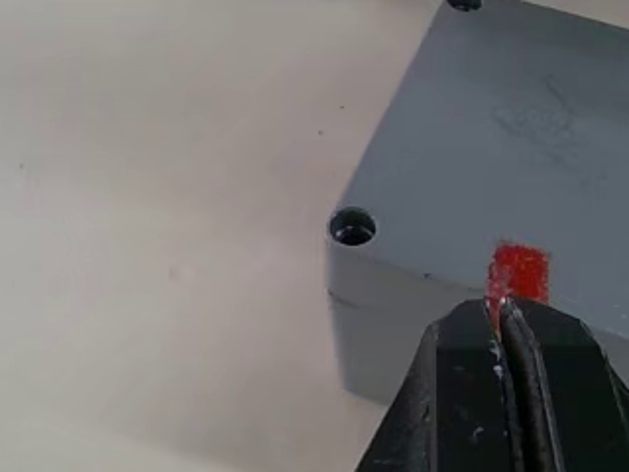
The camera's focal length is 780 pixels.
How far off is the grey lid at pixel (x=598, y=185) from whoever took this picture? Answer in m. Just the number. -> 0.129
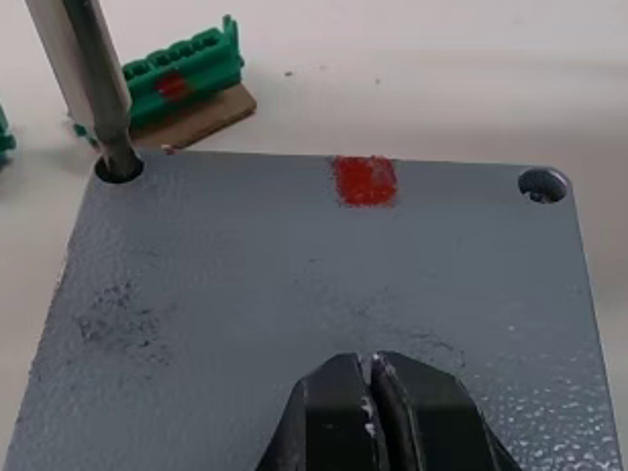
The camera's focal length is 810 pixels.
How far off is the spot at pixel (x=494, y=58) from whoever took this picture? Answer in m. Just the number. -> 0.245
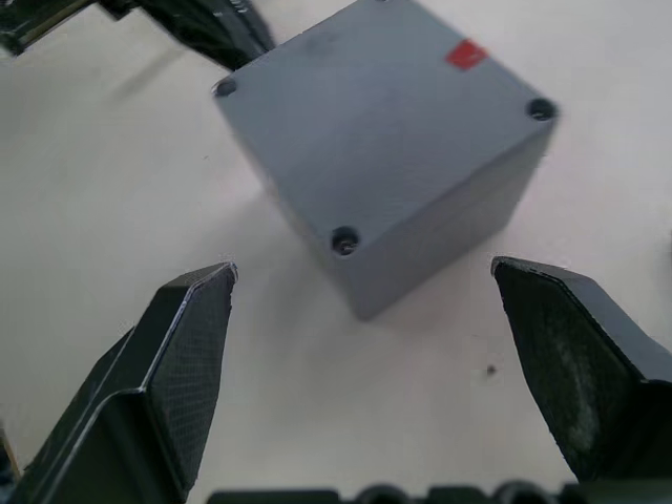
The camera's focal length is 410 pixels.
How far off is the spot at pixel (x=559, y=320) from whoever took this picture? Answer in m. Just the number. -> 0.075
